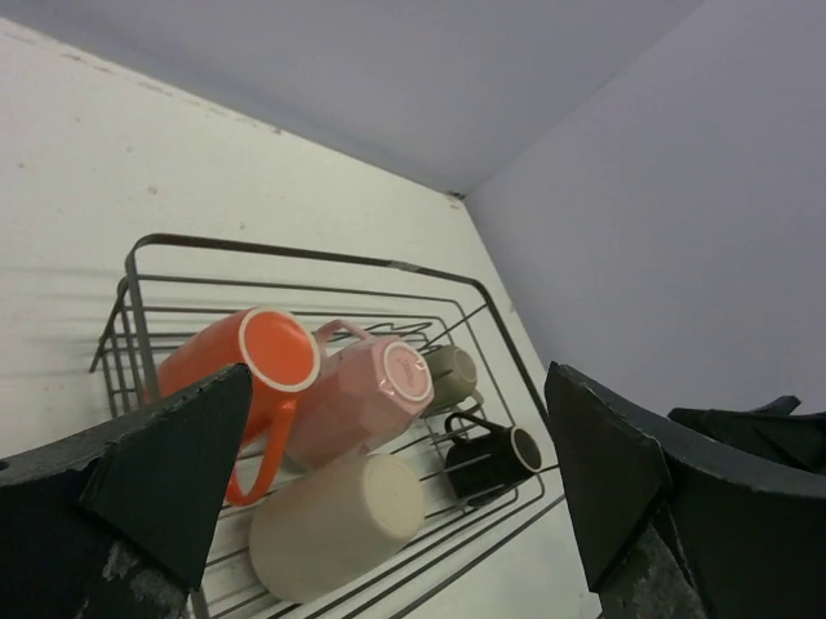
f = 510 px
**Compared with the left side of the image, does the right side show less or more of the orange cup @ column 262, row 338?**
less

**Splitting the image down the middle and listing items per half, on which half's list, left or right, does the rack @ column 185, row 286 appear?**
left

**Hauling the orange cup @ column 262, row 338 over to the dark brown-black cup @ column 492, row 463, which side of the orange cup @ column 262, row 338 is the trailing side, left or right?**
left

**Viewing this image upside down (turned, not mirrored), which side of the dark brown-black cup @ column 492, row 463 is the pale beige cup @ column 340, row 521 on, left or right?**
right

